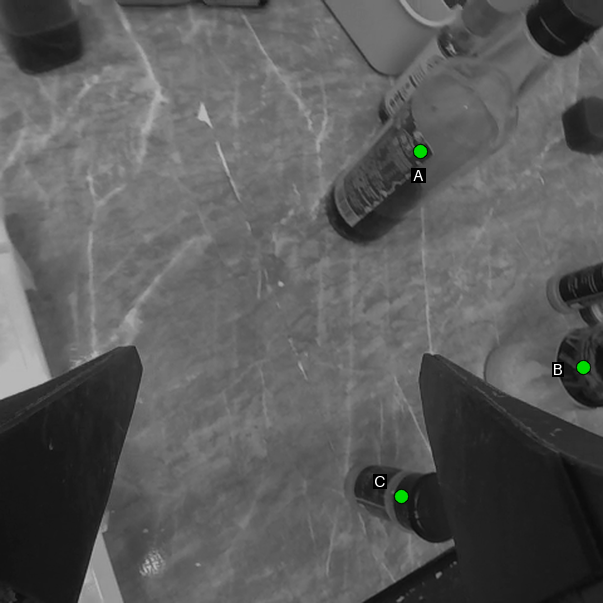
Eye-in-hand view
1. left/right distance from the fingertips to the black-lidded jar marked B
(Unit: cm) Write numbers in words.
Twenty-one centimetres right
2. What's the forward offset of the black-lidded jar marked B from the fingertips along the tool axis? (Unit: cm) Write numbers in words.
Eleven centimetres
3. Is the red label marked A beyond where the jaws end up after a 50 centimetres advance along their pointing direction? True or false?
False
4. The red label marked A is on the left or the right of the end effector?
Right
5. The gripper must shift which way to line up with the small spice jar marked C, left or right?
Right
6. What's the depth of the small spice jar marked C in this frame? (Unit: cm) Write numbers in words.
Thirty-one centimetres
